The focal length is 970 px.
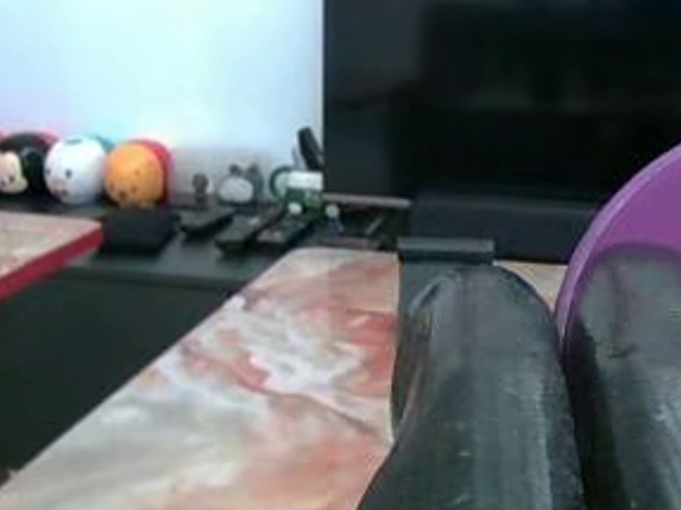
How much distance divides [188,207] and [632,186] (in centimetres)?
157.4

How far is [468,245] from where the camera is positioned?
686 millimetres

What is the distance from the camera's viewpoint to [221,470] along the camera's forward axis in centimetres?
53.2

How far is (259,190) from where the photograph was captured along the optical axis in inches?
66.02

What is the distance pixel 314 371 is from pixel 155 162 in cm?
109.2

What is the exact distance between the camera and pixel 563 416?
7.3 cm

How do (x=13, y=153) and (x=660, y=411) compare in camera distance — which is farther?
(x=13, y=153)

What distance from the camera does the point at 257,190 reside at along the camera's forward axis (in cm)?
167.6

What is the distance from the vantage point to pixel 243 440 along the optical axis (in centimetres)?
56.5

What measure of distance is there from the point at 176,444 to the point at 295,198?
1073 millimetres

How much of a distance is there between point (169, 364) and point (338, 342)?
117 mm

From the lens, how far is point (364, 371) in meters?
0.653

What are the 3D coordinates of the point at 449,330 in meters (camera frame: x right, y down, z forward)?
(0.010, 0.007, 0.086)

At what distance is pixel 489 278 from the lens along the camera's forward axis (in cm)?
9.7

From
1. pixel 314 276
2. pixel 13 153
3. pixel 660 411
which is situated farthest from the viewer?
pixel 13 153

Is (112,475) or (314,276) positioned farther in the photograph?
(314,276)

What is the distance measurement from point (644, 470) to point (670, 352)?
0.051 ft

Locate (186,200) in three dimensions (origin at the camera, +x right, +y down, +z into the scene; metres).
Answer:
(-0.262, -0.092, 1.726)

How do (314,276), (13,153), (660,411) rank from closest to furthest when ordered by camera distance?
(660,411) → (314,276) → (13,153)

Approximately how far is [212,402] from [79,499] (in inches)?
4.79

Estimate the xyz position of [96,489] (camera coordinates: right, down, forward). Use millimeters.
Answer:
(-124, 122, 518)

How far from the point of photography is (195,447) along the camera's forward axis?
56.1 cm

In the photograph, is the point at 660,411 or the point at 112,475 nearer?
the point at 660,411
